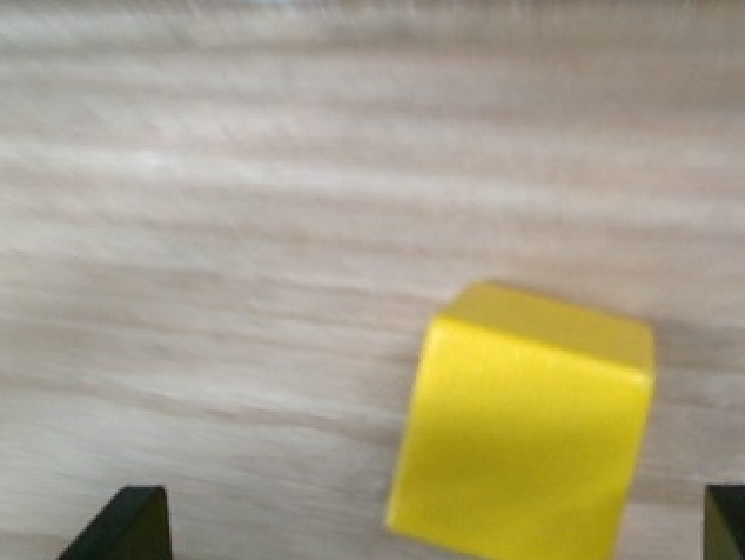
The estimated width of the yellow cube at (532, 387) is 5 centimetres.
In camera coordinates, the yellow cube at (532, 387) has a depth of 19 centimetres.
